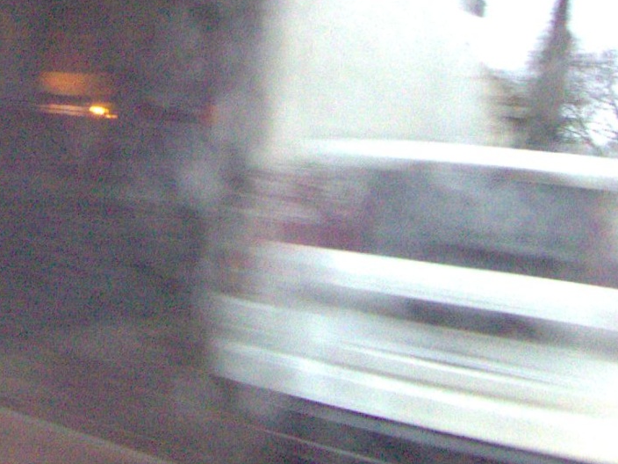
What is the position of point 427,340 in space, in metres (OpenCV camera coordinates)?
(0.41, 0.38, 3.40)

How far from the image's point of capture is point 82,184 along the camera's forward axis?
620 centimetres

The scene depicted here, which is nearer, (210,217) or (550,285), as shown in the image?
(550,285)

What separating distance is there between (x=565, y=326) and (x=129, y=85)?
523 cm

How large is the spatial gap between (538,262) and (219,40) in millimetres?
3250

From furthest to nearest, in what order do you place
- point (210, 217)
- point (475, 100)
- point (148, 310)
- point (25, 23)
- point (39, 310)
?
1. point (475, 100)
2. point (25, 23)
3. point (210, 217)
4. point (148, 310)
5. point (39, 310)

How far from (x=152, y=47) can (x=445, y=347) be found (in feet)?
10.4

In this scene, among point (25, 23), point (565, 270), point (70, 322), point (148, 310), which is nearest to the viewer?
point (565, 270)

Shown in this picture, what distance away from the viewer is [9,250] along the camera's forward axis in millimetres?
5481

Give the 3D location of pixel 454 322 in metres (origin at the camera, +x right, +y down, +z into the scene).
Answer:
(0.51, 0.32, 3.37)

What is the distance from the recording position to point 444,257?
341 centimetres

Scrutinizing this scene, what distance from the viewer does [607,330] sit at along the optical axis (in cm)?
330

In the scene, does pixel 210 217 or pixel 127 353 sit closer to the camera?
pixel 127 353

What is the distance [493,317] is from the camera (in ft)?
11.0

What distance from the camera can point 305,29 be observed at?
10.1 metres

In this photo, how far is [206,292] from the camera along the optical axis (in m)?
8.65

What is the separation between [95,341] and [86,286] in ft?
1.37

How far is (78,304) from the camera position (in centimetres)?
633

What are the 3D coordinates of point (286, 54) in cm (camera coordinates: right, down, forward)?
(-26, -187, 962)

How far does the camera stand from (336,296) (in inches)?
138

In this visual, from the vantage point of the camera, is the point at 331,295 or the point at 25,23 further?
the point at 25,23

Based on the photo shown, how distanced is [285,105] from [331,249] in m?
6.39

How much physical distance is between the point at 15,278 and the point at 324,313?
112 inches
